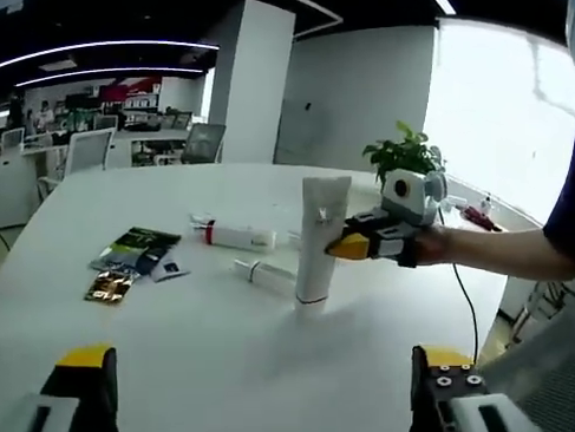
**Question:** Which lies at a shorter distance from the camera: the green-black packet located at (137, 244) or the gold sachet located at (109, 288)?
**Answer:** the gold sachet

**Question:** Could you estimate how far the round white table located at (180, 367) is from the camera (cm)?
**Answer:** around 20.4 cm

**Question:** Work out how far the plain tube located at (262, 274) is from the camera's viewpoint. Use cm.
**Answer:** around 36.0 cm

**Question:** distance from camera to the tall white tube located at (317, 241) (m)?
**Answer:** around 0.271 m

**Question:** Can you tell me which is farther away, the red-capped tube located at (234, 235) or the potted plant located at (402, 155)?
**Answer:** the potted plant

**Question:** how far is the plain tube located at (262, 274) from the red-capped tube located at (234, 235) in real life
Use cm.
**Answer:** around 11.4 cm

